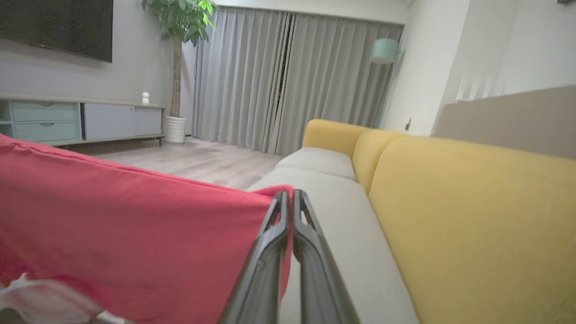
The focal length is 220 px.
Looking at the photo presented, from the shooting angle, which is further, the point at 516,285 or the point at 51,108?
the point at 51,108

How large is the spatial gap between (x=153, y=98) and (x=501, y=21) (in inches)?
134.54

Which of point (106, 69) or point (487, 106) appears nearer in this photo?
point (487, 106)

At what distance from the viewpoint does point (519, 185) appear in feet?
1.090

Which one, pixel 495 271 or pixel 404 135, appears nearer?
pixel 495 271

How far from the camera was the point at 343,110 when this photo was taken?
322.5 cm

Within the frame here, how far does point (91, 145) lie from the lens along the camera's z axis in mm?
2280

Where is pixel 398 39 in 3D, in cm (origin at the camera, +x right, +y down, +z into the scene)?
(145.9, -186.6, 288.3)

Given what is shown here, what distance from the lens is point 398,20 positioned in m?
2.772

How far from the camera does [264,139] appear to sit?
3.557 meters

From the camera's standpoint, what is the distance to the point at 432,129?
1.374 m

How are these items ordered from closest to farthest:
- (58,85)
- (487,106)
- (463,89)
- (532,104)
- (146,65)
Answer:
1. (532,104)
2. (487,106)
3. (463,89)
4. (58,85)
5. (146,65)

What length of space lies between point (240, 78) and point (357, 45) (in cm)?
175.7

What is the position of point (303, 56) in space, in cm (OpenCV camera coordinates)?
(22.7, -176.4, 315.8)

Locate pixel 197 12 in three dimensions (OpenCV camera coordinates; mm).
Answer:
(-1087, -2013, 2606)

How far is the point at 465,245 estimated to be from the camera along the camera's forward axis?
0.390 metres

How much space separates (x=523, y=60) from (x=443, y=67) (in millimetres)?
408

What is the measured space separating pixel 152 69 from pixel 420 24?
3076 mm

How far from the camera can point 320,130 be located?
8.185ft

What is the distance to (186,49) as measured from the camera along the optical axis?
3.237 meters

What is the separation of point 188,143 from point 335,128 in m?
2.126

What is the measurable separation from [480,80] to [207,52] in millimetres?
3518

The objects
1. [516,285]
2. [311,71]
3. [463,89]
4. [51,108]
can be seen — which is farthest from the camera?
[311,71]
